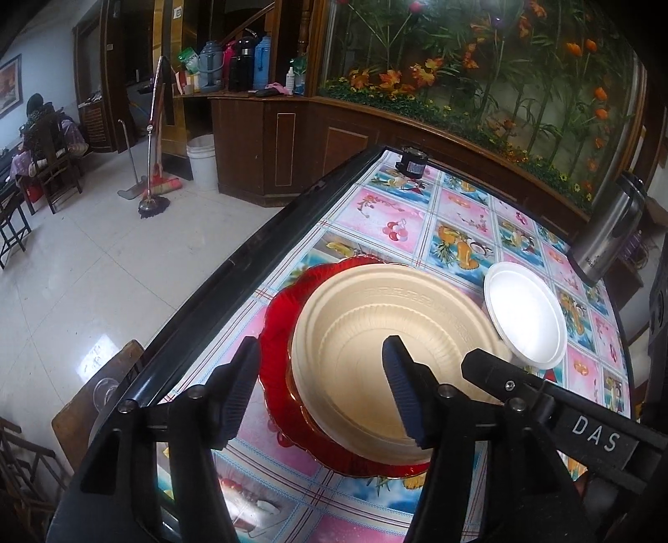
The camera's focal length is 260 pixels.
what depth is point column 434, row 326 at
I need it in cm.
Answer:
That's 19.0 centimetres.
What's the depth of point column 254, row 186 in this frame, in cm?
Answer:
152.9 centimetres from the camera.
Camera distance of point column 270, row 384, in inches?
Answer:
It's 6.5 inches away.
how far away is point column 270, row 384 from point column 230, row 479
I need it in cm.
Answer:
My estimate is 8.9 centimetres.
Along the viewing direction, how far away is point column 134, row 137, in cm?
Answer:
That's 236.6 centimetres.
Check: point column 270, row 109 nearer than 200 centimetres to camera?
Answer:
Yes
